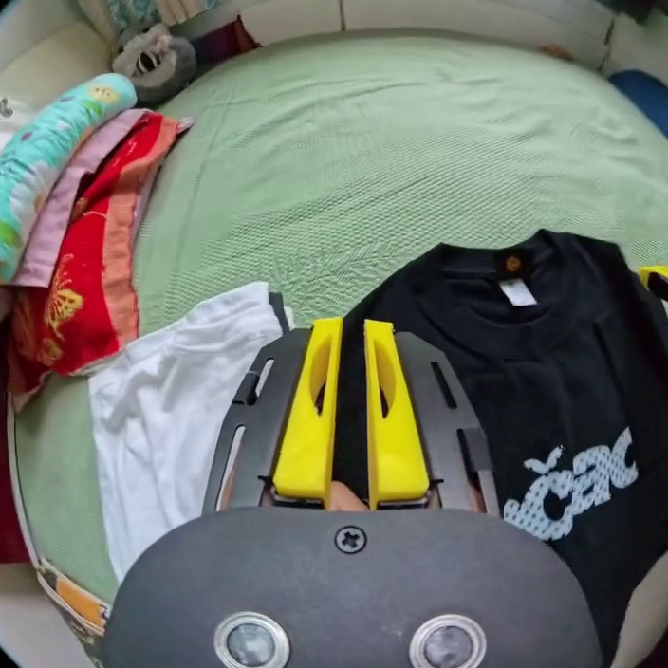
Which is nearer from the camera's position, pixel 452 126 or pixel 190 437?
pixel 190 437

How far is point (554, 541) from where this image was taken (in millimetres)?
162

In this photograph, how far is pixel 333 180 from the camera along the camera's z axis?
33.7 cm

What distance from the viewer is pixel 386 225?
0.965 feet

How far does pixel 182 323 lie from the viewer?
22.1 cm

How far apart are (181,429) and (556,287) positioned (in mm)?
405

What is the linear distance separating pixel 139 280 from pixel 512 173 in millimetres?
602

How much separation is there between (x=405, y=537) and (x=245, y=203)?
0.43 metres

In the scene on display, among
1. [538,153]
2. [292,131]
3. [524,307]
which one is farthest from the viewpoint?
[292,131]

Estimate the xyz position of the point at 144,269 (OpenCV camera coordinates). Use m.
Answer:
(-0.318, -0.107, 0.377)

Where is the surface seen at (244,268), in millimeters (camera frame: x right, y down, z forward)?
(-114, -83, 323)

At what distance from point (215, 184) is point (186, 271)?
177 millimetres

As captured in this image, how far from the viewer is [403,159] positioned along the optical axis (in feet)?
1.07

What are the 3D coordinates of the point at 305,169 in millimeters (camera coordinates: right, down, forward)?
(-47, -250, 361)

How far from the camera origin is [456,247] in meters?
0.26

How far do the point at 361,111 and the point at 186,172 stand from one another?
0.36m

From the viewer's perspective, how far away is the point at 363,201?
0.31 meters

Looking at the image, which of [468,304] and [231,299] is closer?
[231,299]

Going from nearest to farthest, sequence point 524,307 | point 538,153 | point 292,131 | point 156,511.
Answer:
point 156,511, point 524,307, point 538,153, point 292,131

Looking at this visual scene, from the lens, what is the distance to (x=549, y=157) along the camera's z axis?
0.29 m

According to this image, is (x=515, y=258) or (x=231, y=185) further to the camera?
(x=231, y=185)

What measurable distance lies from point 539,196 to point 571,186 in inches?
3.36

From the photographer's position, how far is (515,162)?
0.30m
